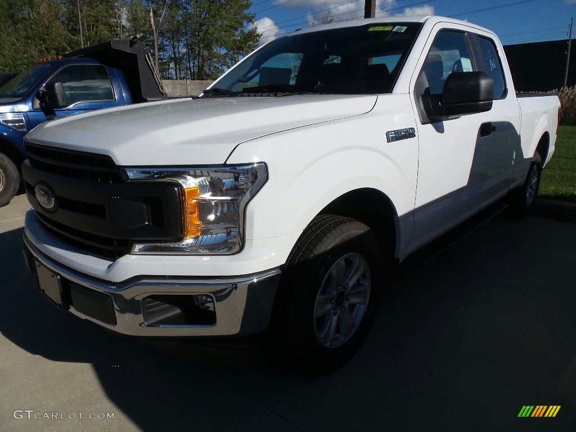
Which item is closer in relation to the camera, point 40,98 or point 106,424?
point 106,424

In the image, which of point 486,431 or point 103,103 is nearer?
point 486,431

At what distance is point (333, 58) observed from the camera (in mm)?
2941

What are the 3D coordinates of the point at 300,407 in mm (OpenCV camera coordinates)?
(61, 923, 2068)

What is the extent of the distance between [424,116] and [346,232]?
38.2 inches

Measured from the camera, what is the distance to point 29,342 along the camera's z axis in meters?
2.60

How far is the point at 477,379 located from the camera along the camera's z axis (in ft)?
7.34

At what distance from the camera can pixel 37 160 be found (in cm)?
212

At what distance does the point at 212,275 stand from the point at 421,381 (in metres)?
1.31

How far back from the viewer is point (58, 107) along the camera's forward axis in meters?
5.48

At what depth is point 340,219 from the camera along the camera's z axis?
2.10 metres

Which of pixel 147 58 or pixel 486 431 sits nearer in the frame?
pixel 486 431

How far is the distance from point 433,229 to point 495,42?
202 cm

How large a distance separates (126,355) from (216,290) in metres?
1.17

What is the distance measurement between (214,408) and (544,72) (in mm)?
30390

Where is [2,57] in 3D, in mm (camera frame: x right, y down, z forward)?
(-10571, -5864, 15891)

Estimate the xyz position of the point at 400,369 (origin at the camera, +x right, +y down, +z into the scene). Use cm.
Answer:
(61, 83, 233)

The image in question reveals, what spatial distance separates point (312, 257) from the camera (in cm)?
189

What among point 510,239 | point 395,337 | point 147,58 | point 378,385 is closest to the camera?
point 378,385

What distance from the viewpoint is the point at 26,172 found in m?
2.22

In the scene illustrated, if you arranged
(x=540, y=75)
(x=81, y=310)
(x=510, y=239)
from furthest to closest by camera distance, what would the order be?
1. (x=540, y=75)
2. (x=510, y=239)
3. (x=81, y=310)

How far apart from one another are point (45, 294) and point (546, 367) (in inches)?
104

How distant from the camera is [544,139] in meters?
4.75
